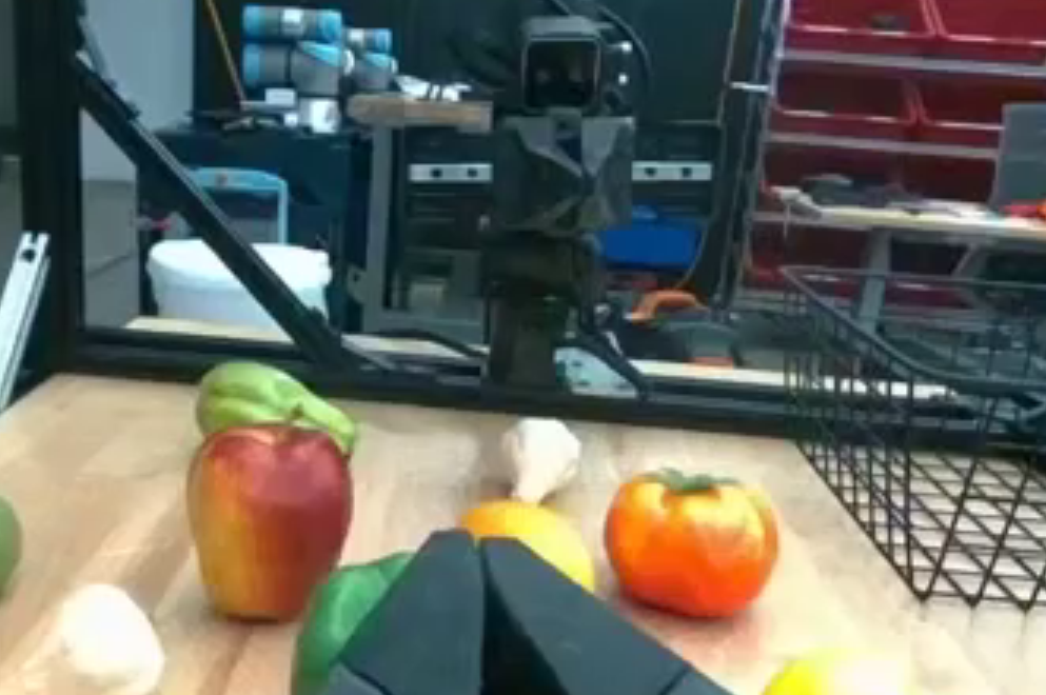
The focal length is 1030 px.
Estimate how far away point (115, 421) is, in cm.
70.3
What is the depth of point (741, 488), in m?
0.491
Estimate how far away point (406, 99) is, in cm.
281.0
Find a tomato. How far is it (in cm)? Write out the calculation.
Position in the image: (690, 525)
Endpoints: (609, 531), (774, 559)
Span in the image = √((774 − 609)² + (559 − 531)²) = 167 px
Actual span ≈ 7.6 cm
Depth = focal length × actual span / span in the image = 1030 × 7.6 / 167 = 46.9 cm
